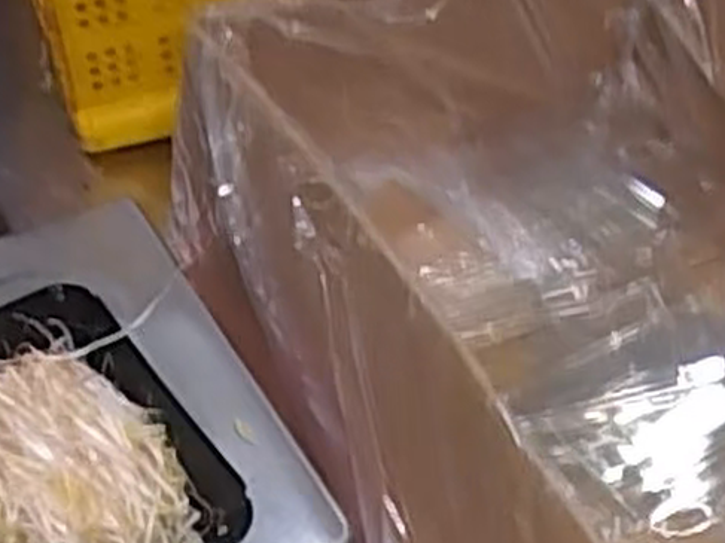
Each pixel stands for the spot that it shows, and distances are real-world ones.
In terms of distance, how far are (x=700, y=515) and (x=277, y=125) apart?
34.9 cm

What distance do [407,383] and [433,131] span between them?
1.327 feet

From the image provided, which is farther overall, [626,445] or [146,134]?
[146,134]

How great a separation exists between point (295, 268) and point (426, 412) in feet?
0.417

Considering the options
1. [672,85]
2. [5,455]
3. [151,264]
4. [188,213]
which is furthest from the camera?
[672,85]

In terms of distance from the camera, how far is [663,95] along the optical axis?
3.277 ft

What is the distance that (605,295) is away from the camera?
818mm

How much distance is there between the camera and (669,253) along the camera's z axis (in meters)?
0.836

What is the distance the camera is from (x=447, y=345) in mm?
554

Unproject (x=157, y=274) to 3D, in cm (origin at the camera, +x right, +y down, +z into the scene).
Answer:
(-12.2, 0.2, 67.8)

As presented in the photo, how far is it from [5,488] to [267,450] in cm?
15.1

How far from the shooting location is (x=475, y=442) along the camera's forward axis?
21.01 inches

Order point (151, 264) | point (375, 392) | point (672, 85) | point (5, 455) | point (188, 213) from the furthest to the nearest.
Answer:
point (672, 85), point (188, 213), point (151, 264), point (375, 392), point (5, 455)

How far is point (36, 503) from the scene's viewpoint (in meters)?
0.502

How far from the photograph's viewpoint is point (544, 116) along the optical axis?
0.986 metres

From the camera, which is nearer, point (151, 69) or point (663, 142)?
point (151, 69)

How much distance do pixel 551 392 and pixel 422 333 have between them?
263 mm

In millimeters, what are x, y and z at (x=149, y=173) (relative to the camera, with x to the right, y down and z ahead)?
(-174, -80, 928)

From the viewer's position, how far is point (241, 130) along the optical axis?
68.0 cm

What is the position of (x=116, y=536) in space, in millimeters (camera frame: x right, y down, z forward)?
(-110, 119, 508)

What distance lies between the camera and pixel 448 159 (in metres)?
0.989

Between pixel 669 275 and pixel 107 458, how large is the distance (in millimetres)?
456

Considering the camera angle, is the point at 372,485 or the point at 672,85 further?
the point at 672,85
